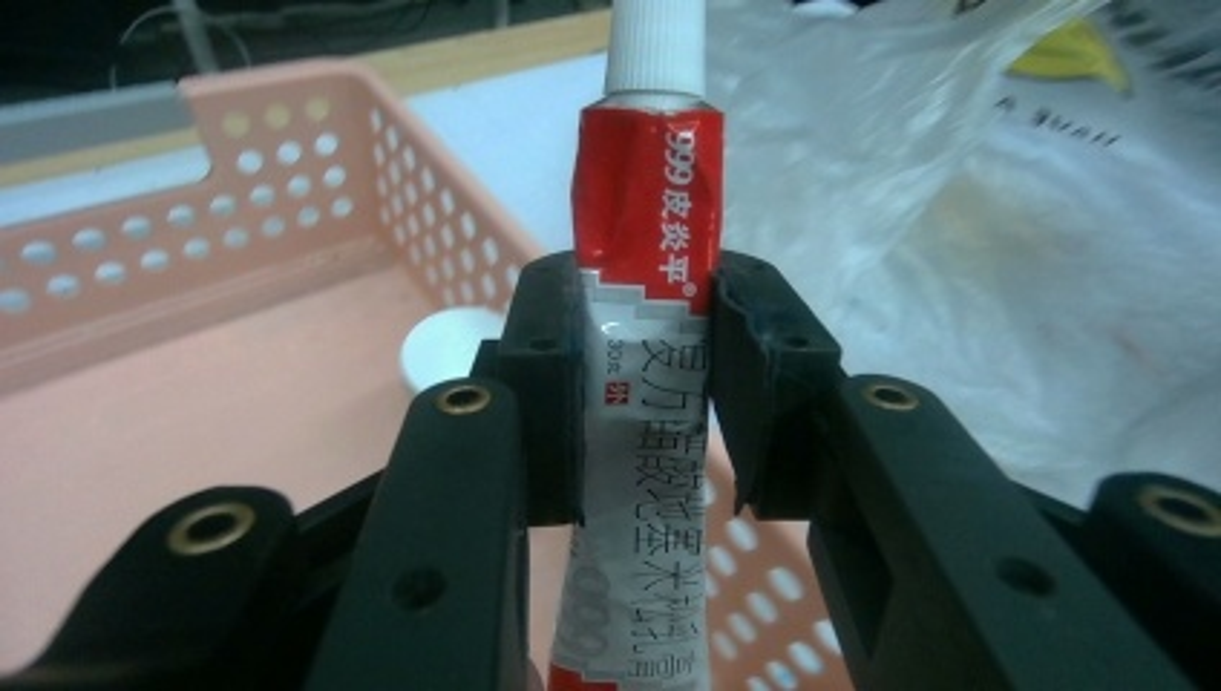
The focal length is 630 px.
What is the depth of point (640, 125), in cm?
9.4
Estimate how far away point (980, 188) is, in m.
0.398
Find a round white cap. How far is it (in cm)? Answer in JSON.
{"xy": [655, 61], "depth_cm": 10.3}
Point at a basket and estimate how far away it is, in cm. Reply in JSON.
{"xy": [214, 300], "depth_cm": 26.1}
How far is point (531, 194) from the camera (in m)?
0.339
